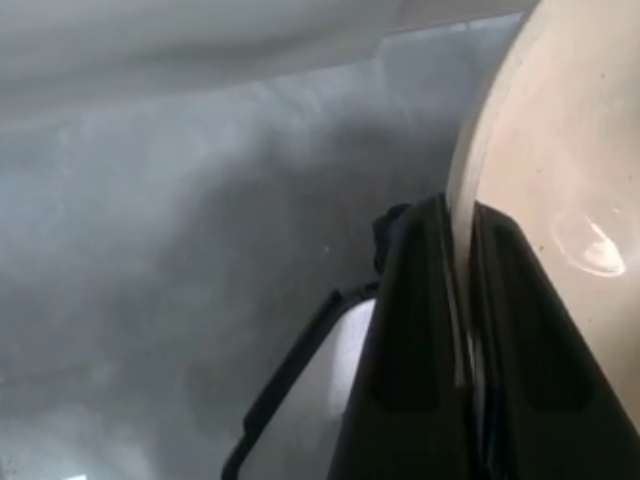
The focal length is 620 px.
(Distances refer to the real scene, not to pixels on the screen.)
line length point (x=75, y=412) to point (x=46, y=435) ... 4 cm
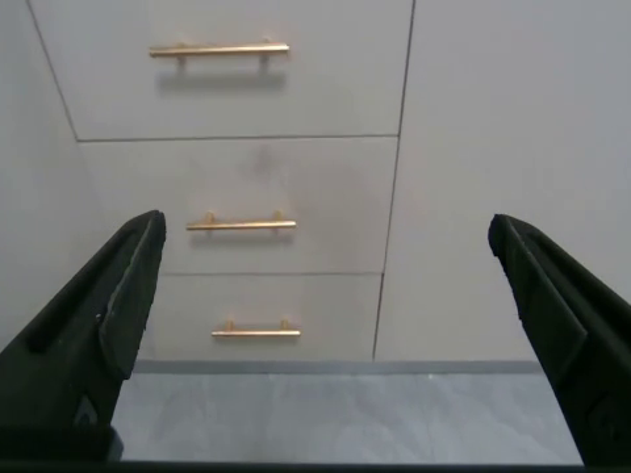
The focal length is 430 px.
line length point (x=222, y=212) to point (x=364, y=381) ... 47 cm
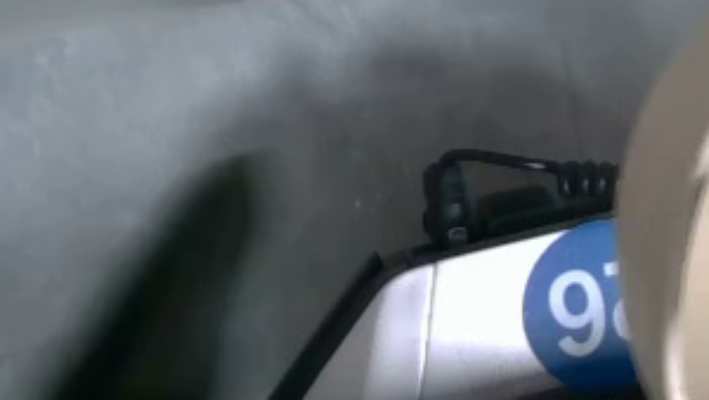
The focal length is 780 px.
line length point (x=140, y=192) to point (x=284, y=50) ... 16 cm
